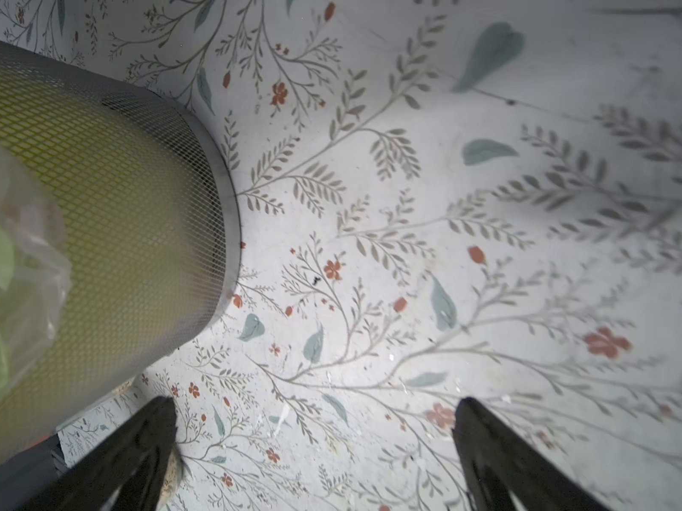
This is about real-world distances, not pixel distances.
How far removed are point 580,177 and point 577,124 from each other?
0.021 metres

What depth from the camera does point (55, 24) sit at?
0.270 metres

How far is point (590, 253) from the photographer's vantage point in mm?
139

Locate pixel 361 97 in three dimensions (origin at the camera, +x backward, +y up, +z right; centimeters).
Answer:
(-16.4, 8.4, 1.1)

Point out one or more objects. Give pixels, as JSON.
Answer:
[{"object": "grey mesh bin", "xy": [119, 220]}]

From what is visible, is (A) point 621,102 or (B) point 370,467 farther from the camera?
(B) point 370,467

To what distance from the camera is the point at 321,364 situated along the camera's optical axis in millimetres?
216

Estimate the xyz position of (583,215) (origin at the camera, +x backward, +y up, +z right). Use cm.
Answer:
(-13.7, 1.7, 10.7)

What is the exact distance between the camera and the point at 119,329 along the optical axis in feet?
0.480

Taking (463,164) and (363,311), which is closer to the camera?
(463,164)

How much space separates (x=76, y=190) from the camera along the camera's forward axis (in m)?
0.121

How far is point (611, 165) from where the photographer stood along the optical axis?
130mm

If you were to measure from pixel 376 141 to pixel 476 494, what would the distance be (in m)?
0.149

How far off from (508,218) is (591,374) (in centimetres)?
7.9

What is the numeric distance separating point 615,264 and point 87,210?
240 mm

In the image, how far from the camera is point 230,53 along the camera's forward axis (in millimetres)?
192

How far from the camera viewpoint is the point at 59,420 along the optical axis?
5.58 inches
